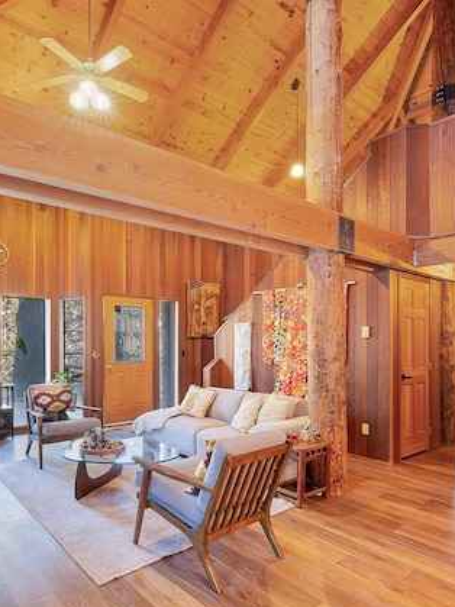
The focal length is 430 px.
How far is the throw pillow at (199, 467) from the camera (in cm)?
275.5
